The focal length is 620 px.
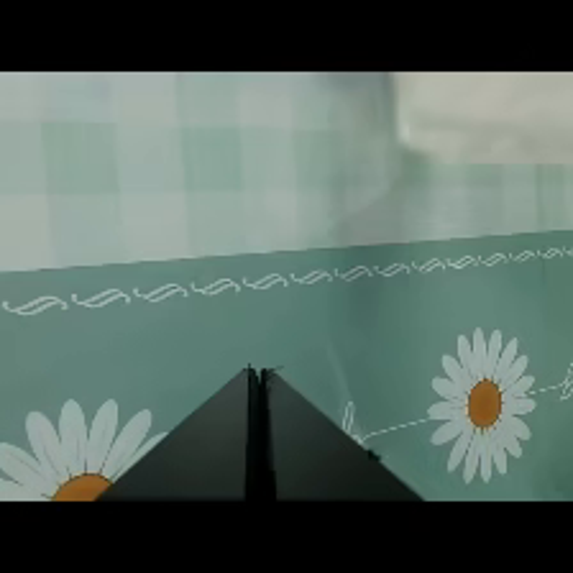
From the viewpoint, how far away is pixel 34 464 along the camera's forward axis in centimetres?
32.0

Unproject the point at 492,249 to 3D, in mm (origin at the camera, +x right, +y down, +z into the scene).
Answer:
(180, -38, 492)

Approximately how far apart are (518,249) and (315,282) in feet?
0.67

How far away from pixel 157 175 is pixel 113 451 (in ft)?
0.52

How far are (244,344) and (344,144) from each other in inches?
6.03

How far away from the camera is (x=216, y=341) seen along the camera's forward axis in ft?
1.22

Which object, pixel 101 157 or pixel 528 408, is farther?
pixel 528 408

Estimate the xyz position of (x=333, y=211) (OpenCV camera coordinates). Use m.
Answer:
(0.045, -0.058, 0.415)

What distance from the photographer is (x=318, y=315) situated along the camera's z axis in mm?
409

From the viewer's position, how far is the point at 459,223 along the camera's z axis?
0.47m

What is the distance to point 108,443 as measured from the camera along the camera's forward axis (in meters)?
0.34

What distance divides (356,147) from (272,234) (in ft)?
0.30

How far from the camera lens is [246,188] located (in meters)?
0.38

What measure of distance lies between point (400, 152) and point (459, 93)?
7.9 centimetres

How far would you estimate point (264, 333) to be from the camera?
38.9 centimetres

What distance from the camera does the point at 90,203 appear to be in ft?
1.10

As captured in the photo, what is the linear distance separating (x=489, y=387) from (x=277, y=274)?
214 millimetres

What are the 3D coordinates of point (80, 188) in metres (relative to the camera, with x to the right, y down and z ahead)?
(-0.101, -0.059, 0.332)

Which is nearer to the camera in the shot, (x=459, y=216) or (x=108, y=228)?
(x=108, y=228)

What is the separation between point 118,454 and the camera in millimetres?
342

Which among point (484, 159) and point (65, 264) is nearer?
point (65, 264)
